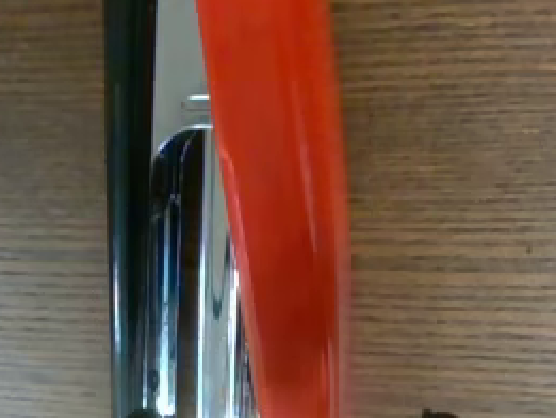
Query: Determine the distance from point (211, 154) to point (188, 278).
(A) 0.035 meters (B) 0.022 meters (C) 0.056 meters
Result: B
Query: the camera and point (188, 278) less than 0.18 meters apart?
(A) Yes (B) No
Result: A
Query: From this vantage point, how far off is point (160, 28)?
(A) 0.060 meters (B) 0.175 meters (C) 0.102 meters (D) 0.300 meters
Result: C
